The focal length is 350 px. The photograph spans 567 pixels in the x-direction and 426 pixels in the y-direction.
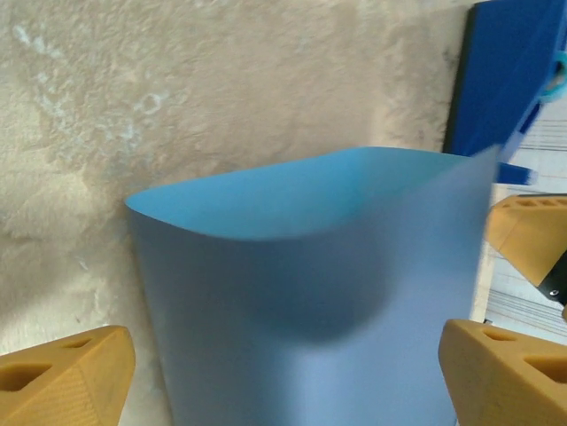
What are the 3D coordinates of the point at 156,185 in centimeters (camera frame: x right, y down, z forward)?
(-4.3, -0.9, 12.1)

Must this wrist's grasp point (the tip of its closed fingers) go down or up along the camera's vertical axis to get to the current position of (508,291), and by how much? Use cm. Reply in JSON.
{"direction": "down", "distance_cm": 12.2}

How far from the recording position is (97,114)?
0.335 ft

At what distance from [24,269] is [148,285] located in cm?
3.4

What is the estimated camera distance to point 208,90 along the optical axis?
12.8 cm

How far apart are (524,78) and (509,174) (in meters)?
0.075

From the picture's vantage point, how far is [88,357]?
0.247 feet

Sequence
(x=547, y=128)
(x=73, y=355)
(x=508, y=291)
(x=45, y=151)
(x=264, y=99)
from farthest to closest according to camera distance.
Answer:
(x=508, y=291) → (x=547, y=128) → (x=264, y=99) → (x=45, y=151) → (x=73, y=355)

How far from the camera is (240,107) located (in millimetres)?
140

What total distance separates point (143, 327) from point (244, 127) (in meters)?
0.087

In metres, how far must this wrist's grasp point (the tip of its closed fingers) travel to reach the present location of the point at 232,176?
0.071

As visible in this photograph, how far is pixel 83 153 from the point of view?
0.334 feet

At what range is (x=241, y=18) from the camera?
0.433 ft

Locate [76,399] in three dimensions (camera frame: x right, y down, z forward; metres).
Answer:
(-0.042, 0.039, 0.071)

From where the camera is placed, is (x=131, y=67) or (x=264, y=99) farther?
(x=264, y=99)

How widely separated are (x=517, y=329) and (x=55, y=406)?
82.0 centimetres

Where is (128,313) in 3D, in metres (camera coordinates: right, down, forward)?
(-0.054, 0.037, 0.122)

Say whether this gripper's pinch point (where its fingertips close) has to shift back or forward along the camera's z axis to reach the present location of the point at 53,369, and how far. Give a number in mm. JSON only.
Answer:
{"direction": "back", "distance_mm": 25}

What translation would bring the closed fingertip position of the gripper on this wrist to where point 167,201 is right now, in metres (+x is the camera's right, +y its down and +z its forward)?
(-0.039, -0.038, 0.024)

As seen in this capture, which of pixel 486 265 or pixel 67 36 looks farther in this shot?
pixel 486 265

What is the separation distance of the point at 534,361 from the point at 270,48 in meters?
0.137

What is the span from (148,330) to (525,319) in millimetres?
764

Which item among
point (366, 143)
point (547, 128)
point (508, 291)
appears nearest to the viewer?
point (366, 143)

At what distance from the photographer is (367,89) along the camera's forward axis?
204 millimetres

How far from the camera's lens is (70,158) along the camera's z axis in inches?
3.92

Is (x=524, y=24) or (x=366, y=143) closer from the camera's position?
(x=366, y=143)

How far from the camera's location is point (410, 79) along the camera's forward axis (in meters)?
0.241
